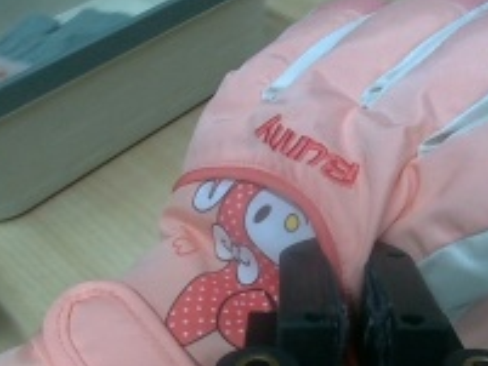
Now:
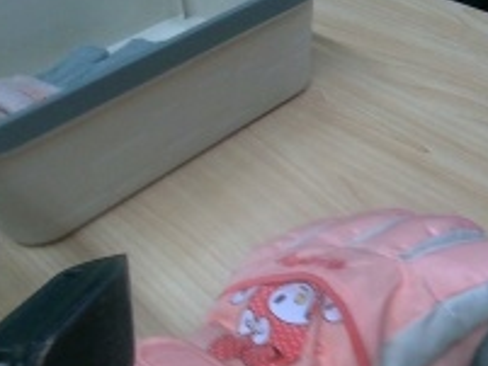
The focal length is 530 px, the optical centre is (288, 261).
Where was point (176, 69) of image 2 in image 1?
[132, 50]
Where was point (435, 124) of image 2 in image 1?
hidden
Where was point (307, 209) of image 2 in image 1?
hidden
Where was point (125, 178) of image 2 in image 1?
[83, 156]
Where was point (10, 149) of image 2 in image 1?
out of view
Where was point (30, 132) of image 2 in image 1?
out of view
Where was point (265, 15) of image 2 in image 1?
out of view
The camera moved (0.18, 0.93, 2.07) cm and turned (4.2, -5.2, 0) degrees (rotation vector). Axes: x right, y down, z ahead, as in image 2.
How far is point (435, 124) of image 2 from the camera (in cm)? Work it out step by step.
Same point in image 1: hidden, so can't triangulate
Estimated depth: about 36.9 cm
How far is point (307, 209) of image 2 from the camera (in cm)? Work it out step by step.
Same point in image 1: hidden, so can't triangulate
Estimated depth: about 32.2 cm
